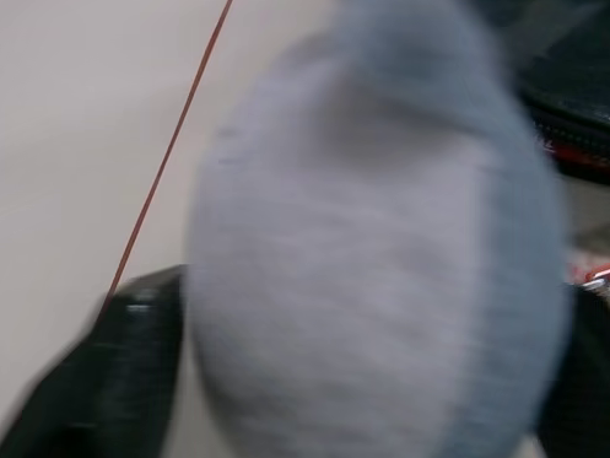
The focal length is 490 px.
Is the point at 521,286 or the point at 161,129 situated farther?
the point at 161,129

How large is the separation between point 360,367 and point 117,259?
11.2 centimetres

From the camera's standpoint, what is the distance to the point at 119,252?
0.149m

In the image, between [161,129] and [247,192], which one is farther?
[161,129]

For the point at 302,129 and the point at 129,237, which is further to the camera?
the point at 129,237

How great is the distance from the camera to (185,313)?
0.079 meters

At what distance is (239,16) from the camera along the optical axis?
0.608 feet

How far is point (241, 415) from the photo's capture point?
65mm

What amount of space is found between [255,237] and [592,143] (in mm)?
90

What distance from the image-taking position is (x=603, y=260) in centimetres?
10.9

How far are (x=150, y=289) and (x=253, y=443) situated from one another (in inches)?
1.15

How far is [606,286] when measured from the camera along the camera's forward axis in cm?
10.4

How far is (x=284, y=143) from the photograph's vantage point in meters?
0.068

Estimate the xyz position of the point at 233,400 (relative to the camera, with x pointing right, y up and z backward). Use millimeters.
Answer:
(-10, -24, -65)

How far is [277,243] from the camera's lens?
6.2 centimetres

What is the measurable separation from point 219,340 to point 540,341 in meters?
0.042

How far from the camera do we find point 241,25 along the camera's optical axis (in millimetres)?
182

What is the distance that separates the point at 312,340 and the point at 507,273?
0.025 metres

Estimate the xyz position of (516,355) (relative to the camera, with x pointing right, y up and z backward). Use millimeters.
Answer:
(26, -16, -59)

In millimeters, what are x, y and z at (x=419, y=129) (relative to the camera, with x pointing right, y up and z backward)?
(15, 13, -62)
